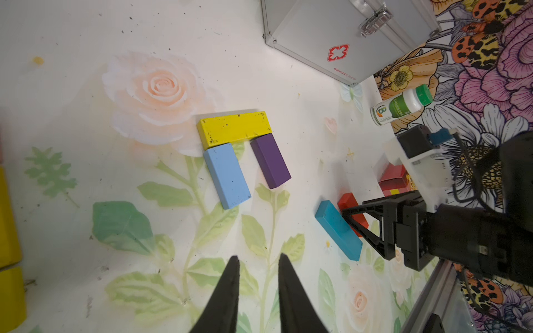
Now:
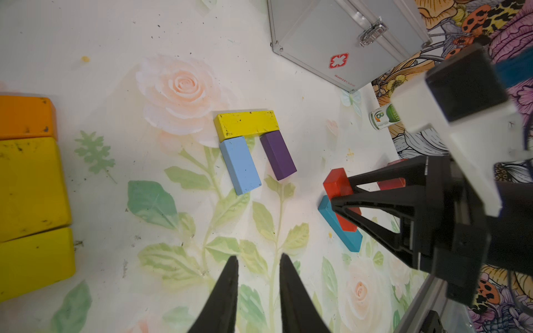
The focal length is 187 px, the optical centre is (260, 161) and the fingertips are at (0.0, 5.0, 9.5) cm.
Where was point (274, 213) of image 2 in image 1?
[266, 225]
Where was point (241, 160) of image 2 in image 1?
[227, 170]
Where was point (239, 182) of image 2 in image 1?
[225, 195]
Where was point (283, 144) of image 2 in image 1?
[276, 148]
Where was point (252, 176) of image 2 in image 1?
[240, 188]
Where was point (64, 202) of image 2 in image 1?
[8, 236]
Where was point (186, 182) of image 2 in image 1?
[164, 198]
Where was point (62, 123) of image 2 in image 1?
[8, 139]
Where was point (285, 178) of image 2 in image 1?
[278, 186]
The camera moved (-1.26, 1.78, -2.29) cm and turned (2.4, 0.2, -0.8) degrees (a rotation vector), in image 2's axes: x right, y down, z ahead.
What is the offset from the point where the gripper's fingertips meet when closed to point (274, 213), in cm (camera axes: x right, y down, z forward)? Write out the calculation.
Same point in image 1: (266, 225)
Lens distortion: small
Corrected for the turn = (266, 225) rotated by (-2.4, -0.2, 0.8) degrees = (264, 234)
Shift in y = 234 - 213 = 21 px
Pixels from centre = 234 - 161 = 73 px
Depth = (focal length * move down - pixels from centre * move ahead) / shift = (187 * 1.78 - 73 * (-2.29)) / 21 = (332.86 - (-167.17)) / 21 = 500.03 / 21 = 23.8 cm
Right of the camera: about 1.7 cm
Down from the camera: about 6.2 cm
Offset = (right, down, depth) - fingertips = (1.7, 6.2, 23.8) - (0.0, 5.0, 9.5) = (1.7, 1.2, 14.3) cm
Between the fingers? no
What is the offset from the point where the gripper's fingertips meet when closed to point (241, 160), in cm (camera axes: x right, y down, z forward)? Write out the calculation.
Same point in image 1: (227, 170)
Lens distortion: small
Corrected for the turn = (227, 170) rotated by (-2.4, -0.2, 0.8) degrees = (226, 177)
Shift in y = 177 - 160 = 17 px
Pixels from centre = 177 - 161 = 16 px
Depth = (focal length * move down - pixels from centre * move ahead) / shift = (187 * 1.78 - 16 * (-2.29)) / 17 = (332.86 - (-36.64)) / 17 = 369.5 / 17 = 21.7 cm
Right of the camera = (x - centre x) * depth / focal length = (241 - 260) * 21.7 / 187 = -2.2 cm
Down from the camera = (y - centre y) * depth / focal length = (160 - 161) * 21.7 / 187 = -0.1 cm
Offset = (right, down, depth) - fingertips = (-2.2, -0.1, 21.7) - (0.0, 5.0, 9.5) = (-2.2, -5.1, 12.2) cm
Between the fingers? no
